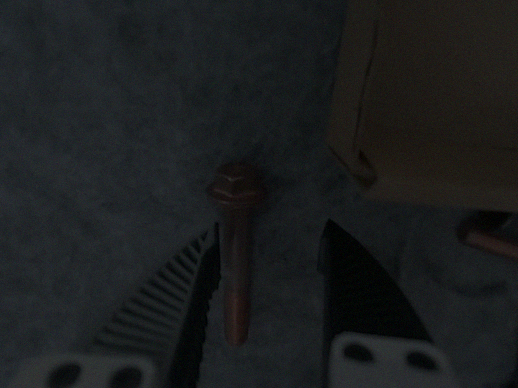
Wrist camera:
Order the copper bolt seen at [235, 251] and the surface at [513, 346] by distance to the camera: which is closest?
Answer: the copper bolt seen at [235, 251]
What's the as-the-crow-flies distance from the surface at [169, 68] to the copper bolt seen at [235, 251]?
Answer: 0.07 m
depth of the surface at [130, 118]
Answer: 0.13 m
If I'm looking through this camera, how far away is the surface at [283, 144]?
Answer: 0.13 m
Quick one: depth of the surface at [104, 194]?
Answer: 0.13 m
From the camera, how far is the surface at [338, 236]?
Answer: 0.12 m
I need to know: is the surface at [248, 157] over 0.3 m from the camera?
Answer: no
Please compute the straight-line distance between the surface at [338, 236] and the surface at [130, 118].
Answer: 0.08 m
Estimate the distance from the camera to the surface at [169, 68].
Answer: 0.12 m
